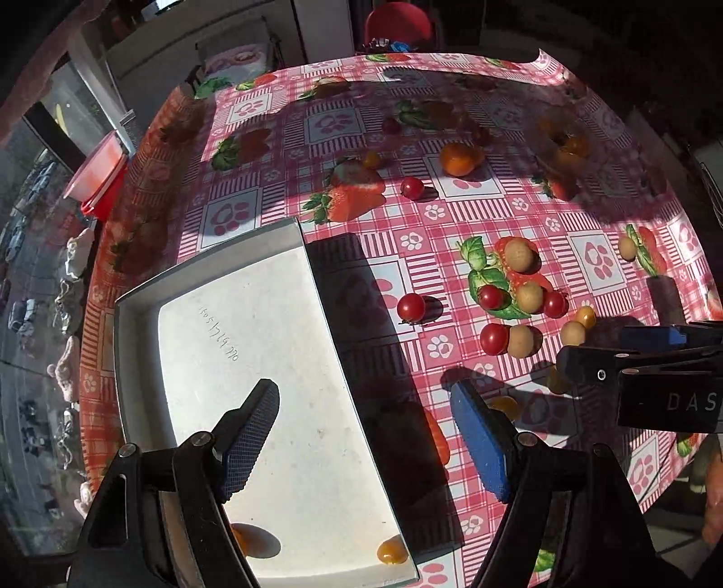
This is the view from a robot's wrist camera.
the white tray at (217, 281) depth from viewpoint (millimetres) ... 229
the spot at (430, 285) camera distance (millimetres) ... 221
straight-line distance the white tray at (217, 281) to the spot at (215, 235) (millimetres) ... 59
